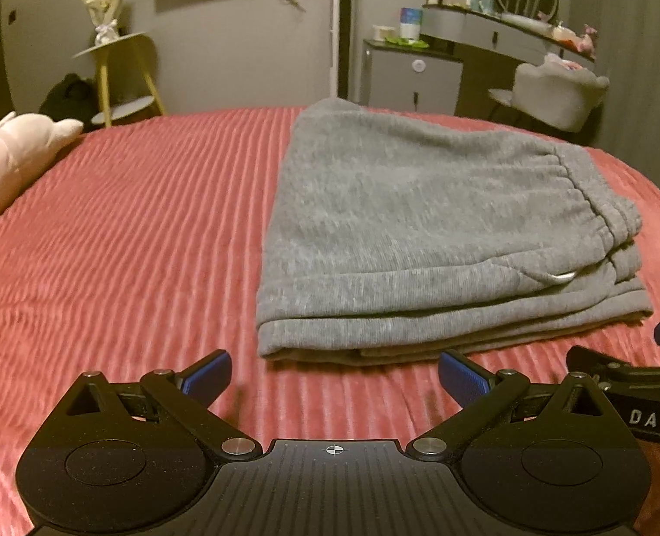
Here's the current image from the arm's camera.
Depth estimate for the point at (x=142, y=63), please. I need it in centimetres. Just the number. 134.3
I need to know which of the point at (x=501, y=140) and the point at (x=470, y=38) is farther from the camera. point at (x=470, y=38)
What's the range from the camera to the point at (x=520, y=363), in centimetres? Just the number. 17.6
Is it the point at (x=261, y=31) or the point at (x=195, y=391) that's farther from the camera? point at (x=261, y=31)
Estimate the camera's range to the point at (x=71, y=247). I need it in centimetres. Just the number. 24.3
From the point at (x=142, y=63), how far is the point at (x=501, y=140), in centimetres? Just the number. 192.3
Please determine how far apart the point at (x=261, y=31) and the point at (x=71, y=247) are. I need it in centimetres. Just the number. 166.6
